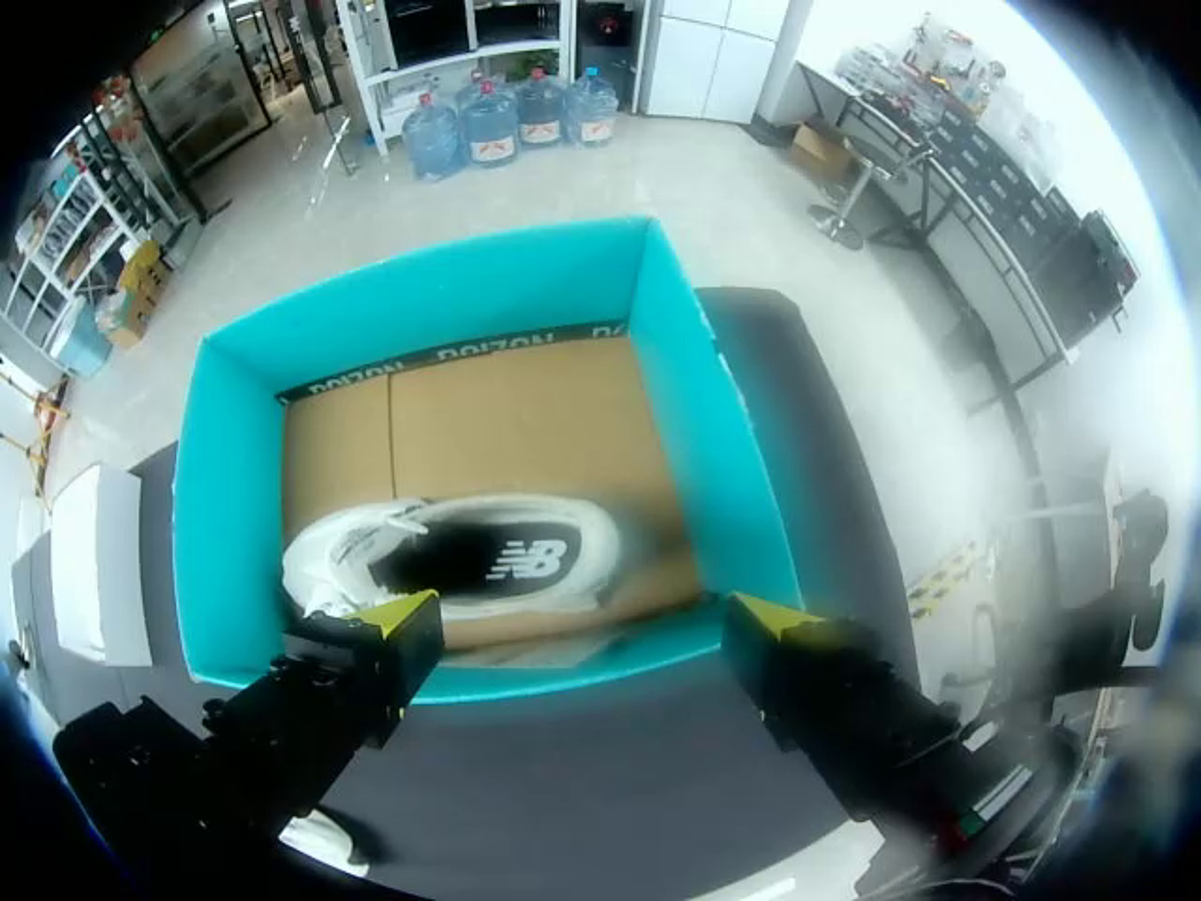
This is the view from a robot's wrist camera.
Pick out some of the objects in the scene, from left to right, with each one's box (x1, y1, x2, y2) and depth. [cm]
- teal box: [175, 218, 801, 704], 24.1 cm
- cardboard box: [175, 218, 801, 702], 38.1 cm

